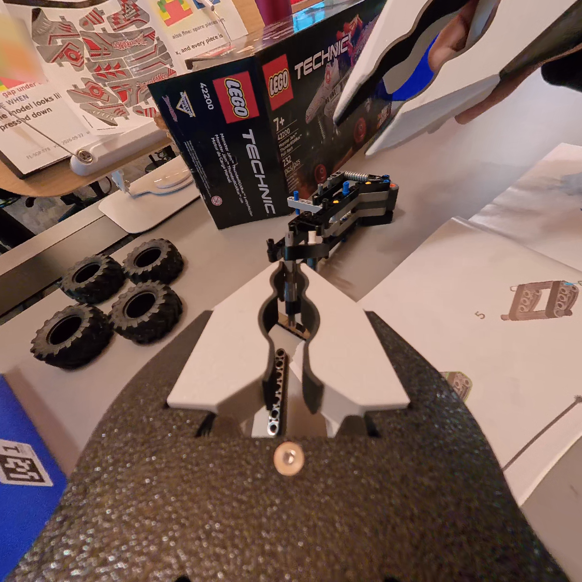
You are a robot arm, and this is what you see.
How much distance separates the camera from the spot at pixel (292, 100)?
Roughly 0.222 m from the viewpoint.
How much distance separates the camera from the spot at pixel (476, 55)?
Roughly 0.116 m from the viewpoint.
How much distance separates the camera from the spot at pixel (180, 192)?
Roughly 0.373 m from the viewpoint.
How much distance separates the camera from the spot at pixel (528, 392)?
Roughly 0.136 m from the viewpoint.
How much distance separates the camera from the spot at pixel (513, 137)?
Roughly 0.294 m from the viewpoint.
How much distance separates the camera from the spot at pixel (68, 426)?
Roughly 0.181 m from the viewpoint.
